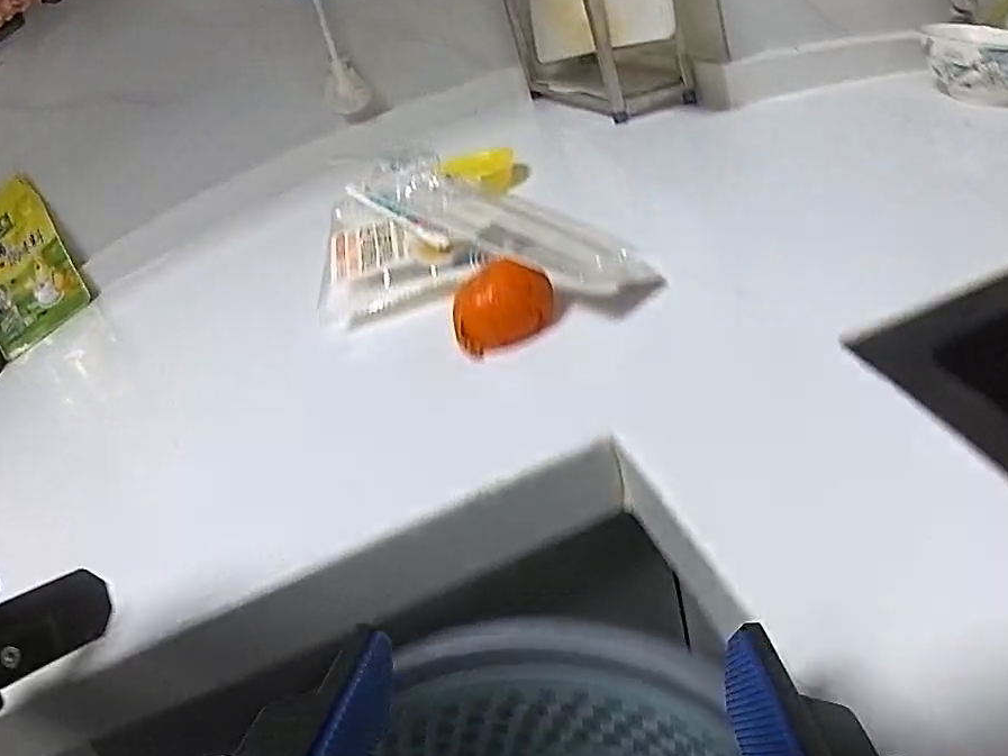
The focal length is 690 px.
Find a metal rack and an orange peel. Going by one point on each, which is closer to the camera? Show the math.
Metal rack: pixel (589, 43), depth ~ 51.0 cm
Orange peel: pixel (505, 307), depth ~ 28.5 cm
Comparison: 28.5 < 51.0
Closer: orange peel
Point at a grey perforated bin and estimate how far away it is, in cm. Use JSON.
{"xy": [533, 728], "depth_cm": 30.1}
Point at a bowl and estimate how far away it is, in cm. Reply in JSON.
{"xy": [982, 60], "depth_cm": 39.1}
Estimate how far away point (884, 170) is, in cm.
36.0
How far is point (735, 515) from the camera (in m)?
0.20
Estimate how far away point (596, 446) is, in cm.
23.9
